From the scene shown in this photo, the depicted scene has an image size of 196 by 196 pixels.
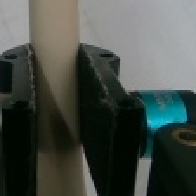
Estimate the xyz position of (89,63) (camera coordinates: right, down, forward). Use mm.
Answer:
(-2, -8, 92)

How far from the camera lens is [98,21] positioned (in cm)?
22.2

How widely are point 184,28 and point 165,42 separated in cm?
1.5

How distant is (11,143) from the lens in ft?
0.243

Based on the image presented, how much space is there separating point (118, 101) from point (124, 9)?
0.524 ft

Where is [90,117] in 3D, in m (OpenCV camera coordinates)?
(-0.002, 0.004, 0.092)

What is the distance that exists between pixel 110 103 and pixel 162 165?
15 millimetres

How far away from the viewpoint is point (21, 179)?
76 mm

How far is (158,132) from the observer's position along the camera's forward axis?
7.3 centimetres

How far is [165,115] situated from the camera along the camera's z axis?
8.1 cm

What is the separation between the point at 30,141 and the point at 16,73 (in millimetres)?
20

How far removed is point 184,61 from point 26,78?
0.492ft

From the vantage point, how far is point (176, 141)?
71mm

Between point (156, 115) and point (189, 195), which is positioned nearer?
point (189, 195)

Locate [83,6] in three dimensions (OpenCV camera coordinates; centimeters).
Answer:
(-0.8, -5.5, 22.5)

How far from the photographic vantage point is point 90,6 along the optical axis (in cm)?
22.6

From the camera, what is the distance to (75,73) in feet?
0.332

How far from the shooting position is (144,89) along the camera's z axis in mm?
211

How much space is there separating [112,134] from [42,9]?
0.124 ft

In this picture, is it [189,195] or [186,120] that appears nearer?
[189,195]
